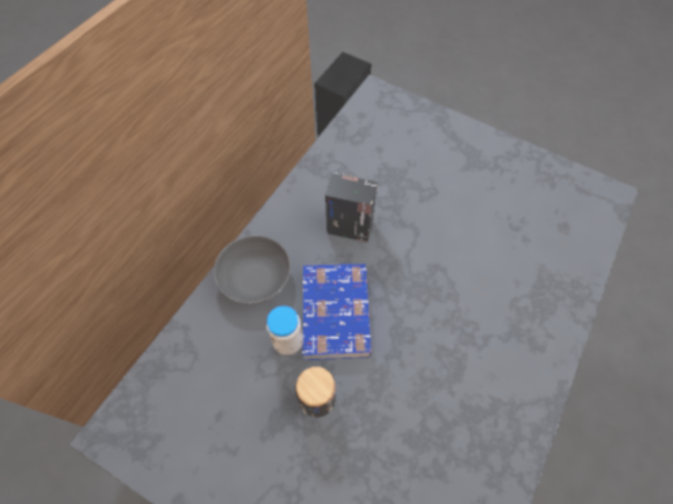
So how far away from us is the book near column 336, row 311 in this picture?
1.004 meters.

If I'm looking through this camera, how far away is the jar near column 316, row 391?
0.851 meters.

Along the viewing direction, how far away is pixel column 350, row 273?
1.045 meters.

